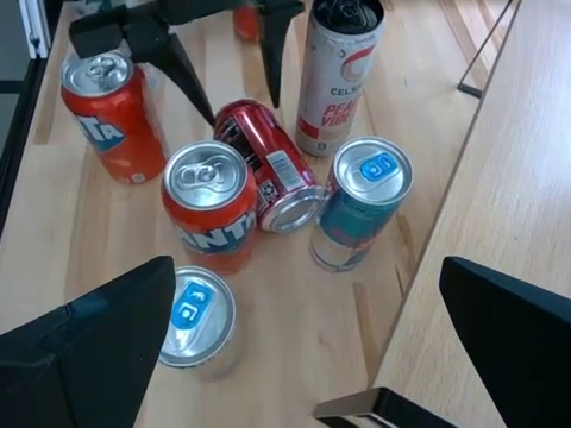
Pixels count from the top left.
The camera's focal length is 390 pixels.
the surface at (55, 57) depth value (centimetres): 45
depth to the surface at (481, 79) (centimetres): 48
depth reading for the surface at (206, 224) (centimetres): 25
